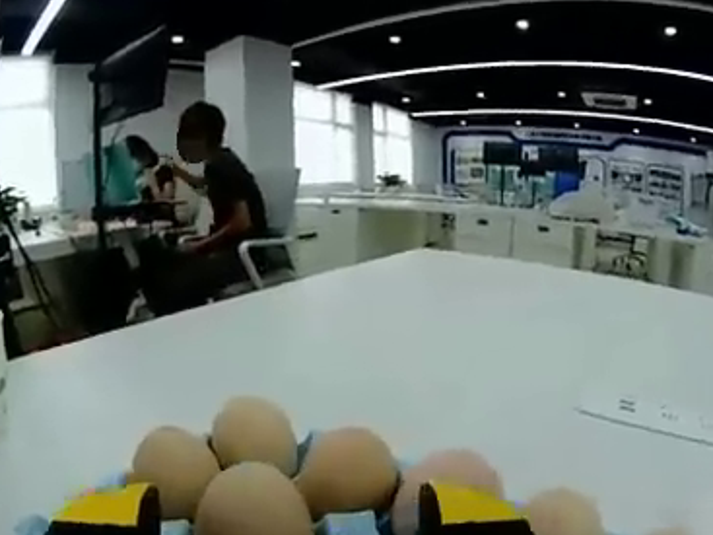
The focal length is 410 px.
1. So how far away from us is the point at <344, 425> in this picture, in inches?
about 10.2 inches
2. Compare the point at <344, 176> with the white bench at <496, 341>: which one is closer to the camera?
the white bench at <496, 341>
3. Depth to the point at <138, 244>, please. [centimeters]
about 178.8 centimeters
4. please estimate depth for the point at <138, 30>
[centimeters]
about 333.9 centimeters
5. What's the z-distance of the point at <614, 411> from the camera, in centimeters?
about 26.2 centimeters
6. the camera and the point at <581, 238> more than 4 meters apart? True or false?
false
